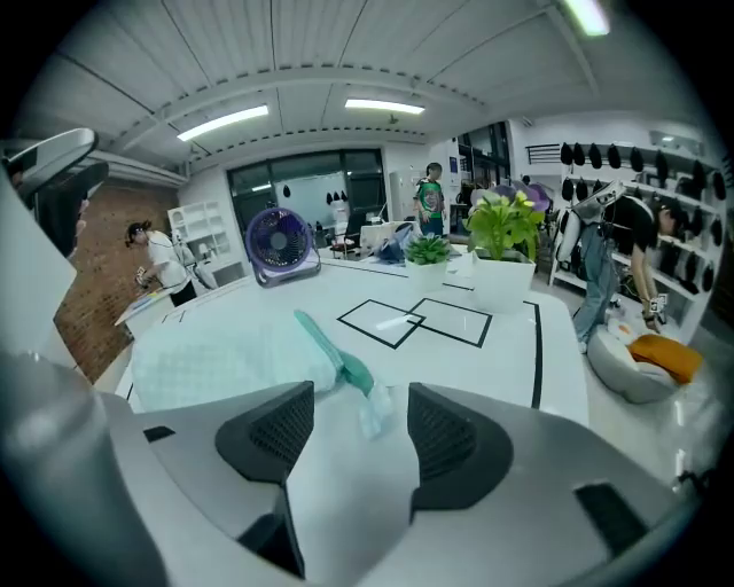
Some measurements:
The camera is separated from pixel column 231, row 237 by 9.6ft.
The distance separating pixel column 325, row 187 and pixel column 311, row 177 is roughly 1.3ft.
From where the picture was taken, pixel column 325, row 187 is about 11.5ft away.
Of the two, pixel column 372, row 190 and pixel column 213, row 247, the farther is pixel column 372, row 190.
